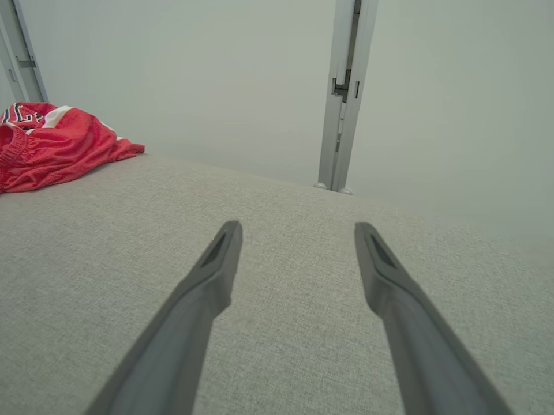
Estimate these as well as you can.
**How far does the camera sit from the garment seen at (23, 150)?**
~15.7 in.

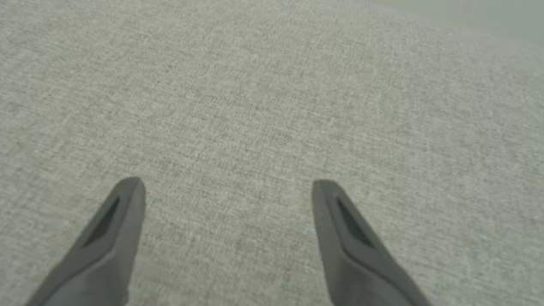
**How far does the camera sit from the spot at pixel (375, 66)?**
~8.1 in.

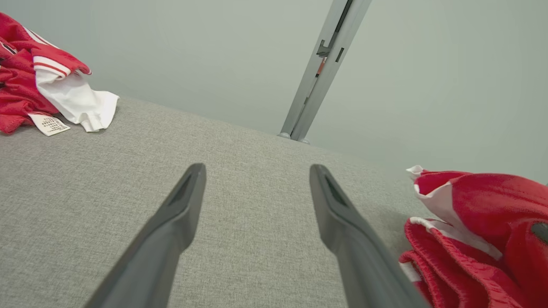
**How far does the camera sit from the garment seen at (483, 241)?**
~9.1 in.

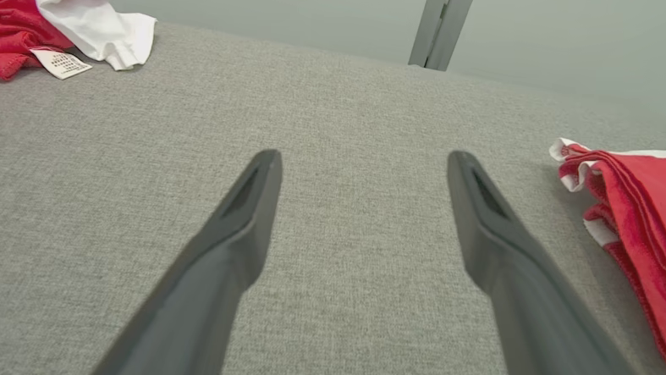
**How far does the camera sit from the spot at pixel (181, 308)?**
~2.7 in.

